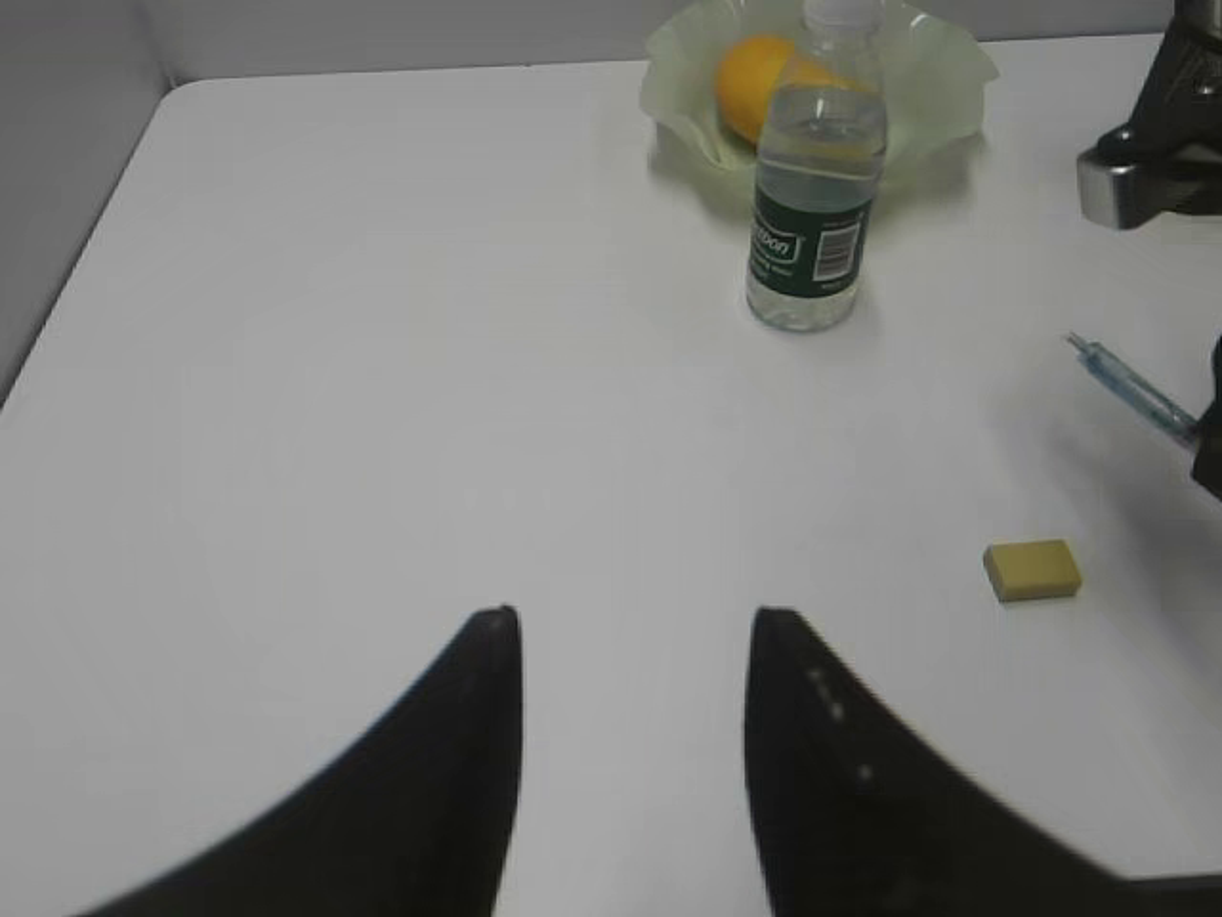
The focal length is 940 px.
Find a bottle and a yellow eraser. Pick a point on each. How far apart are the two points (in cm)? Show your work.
Bottle: pixel (821, 151), depth ≈ 42.2 cm
Yellow eraser: pixel (1037, 568), depth ≈ 38.6 cm
Difference across the image ≈ 19.8 cm
Depth difference = 42.2 - 38.6 = 3.6 cm
Distance = sqrt(difference across the image^2 + depth difference^2) = sqrt(19.8^2 + 3.6^2) = 20.1 cm
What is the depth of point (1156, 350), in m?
0.479
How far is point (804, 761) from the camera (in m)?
0.089
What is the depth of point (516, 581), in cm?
40.0
